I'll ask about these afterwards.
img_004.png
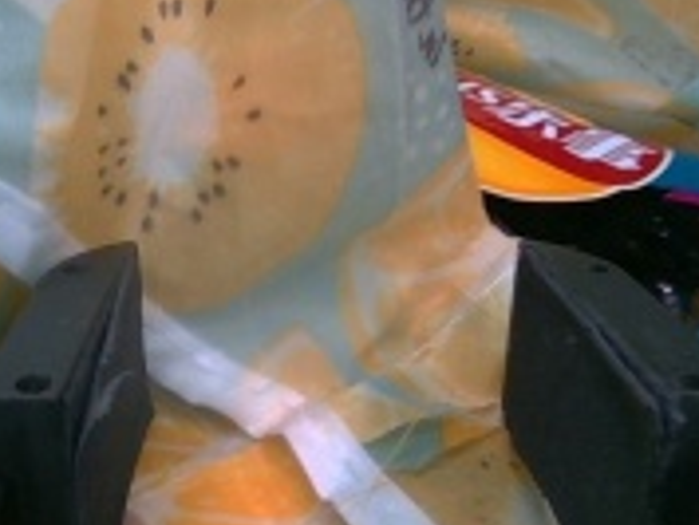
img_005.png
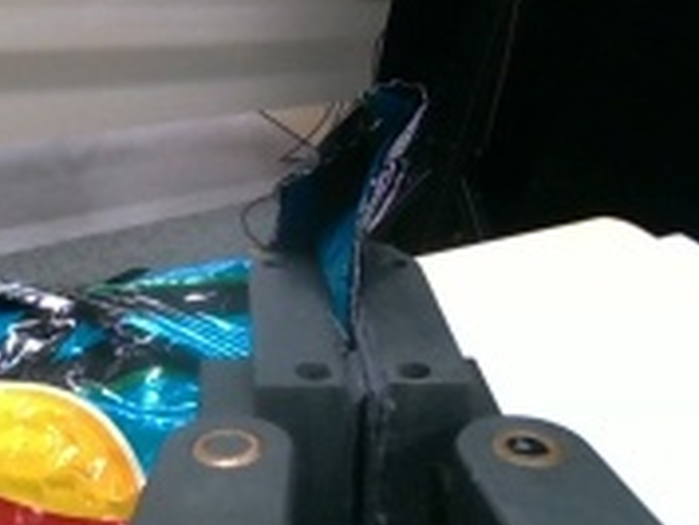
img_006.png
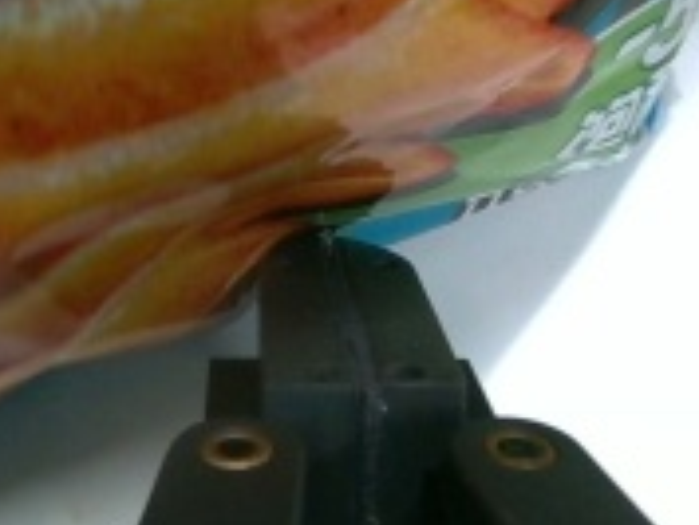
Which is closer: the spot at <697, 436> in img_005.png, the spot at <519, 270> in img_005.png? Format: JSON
{"estimate": "spot at <697, 436> in img_005.png"}

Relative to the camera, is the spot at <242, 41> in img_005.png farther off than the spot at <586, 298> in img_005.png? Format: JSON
{"estimate": true}

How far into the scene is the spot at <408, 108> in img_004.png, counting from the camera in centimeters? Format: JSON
{"estimate_cm": 10.7}

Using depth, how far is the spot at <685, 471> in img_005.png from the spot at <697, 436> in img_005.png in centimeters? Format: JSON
{"estimate_cm": 3.5}

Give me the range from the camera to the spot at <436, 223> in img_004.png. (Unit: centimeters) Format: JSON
{"estimate_cm": 11.2}

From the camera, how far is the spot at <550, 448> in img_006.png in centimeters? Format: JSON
{"estimate_cm": 7.4}

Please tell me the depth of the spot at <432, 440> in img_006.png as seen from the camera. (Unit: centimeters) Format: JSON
{"estimate_cm": 8.1}

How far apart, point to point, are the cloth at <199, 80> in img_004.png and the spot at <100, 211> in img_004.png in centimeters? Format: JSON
{"estimate_cm": 1.9}

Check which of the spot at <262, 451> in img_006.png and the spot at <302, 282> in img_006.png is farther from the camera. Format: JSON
{"estimate": "spot at <302, 282> in img_006.png"}

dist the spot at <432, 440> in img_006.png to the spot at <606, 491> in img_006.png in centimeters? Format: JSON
{"estimate_cm": 1.7}

